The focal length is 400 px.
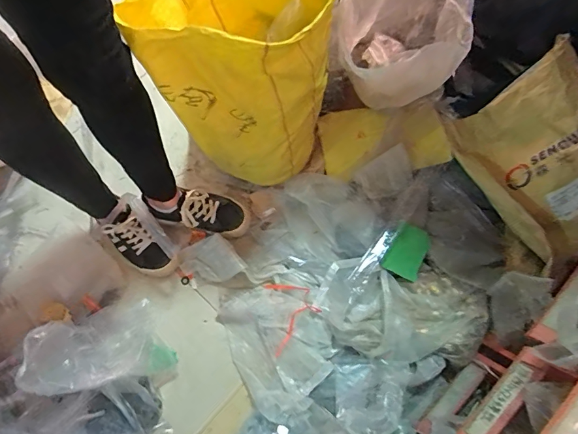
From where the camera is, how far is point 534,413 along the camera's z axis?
1.915ft

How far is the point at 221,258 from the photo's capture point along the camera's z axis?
3.021ft

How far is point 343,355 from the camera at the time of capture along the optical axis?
2.896ft

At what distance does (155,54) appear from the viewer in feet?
2.09

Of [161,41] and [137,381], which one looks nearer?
[161,41]

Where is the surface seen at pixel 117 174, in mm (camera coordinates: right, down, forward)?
(-463, -114, 1058)

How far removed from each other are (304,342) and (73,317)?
1.732ft

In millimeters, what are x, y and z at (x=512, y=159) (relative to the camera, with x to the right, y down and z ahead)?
(527, -135, 951)

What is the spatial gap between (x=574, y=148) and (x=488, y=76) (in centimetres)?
28.2

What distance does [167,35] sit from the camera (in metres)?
0.61

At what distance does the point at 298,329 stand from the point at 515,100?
2.324ft

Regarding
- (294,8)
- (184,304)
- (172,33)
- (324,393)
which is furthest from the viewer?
(184,304)

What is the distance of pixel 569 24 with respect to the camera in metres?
0.89

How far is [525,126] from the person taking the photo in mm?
915

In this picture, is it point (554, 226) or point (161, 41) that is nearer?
point (161, 41)

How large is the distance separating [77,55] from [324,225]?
0.61 metres

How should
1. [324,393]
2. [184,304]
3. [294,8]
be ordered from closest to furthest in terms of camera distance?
[294,8], [324,393], [184,304]

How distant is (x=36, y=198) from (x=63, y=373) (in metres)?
0.51

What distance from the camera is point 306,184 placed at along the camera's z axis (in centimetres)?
97.8

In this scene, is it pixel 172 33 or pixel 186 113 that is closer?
pixel 172 33

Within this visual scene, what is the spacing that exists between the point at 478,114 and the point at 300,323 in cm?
66.9

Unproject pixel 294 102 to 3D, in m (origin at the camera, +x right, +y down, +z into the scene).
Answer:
(0.010, -0.225, 0.778)

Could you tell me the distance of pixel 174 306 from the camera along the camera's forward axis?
3.097 feet
